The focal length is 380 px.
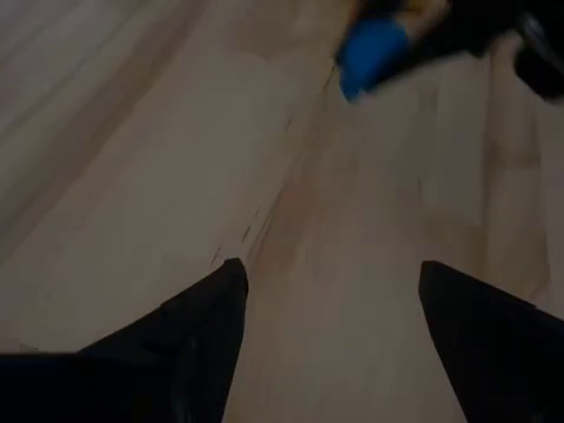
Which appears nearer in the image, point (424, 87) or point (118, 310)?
point (118, 310)

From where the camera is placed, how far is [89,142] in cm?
23.6

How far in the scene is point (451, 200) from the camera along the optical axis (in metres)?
0.257

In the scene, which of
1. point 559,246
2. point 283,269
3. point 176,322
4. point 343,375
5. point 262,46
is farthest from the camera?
point 262,46

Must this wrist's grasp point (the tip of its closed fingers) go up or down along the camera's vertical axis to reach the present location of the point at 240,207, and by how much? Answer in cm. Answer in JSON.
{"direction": "up", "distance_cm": 2.3}

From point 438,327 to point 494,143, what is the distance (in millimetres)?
253

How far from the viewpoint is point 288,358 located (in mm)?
188

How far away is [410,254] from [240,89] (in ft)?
0.543

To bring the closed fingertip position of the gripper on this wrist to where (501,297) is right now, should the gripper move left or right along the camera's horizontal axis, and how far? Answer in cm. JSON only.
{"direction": "right", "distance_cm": 3.0}

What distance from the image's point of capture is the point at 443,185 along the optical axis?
0.263 m

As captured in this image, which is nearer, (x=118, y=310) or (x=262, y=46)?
(x=118, y=310)

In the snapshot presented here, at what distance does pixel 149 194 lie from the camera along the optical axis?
224 millimetres

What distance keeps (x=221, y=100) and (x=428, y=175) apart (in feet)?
0.509

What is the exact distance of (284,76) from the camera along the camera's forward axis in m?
0.293

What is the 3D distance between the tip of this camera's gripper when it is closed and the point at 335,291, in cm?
10.6

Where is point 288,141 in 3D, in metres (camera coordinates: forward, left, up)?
(0.260, -0.005, 0.048)

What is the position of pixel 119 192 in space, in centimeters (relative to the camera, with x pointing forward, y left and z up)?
(22.2, 9.2, 1.1)

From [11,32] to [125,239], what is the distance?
0.599ft

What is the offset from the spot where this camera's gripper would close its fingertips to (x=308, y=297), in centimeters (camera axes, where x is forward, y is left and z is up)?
(9.7, 0.2, -2.7)

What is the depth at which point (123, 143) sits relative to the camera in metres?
0.239

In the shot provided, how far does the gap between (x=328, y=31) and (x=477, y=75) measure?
0.465ft

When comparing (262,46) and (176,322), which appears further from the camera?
(262,46)

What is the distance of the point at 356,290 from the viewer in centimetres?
21.2

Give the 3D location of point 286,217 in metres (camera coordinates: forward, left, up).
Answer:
(0.230, -0.003, -0.004)

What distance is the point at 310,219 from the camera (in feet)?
0.761

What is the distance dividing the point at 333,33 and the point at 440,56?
16.0 centimetres

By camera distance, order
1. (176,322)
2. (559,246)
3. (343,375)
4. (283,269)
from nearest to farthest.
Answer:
(176,322) → (343,375) → (283,269) → (559,246)
